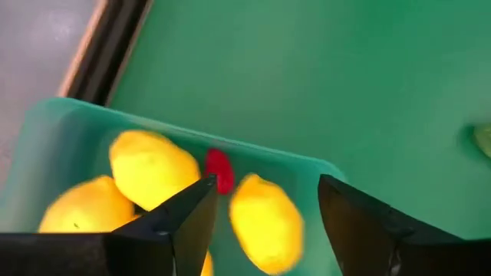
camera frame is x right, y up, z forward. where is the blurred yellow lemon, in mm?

(11, -54, 162)

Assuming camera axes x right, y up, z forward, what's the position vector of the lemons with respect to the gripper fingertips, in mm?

(-70, 5, 42)

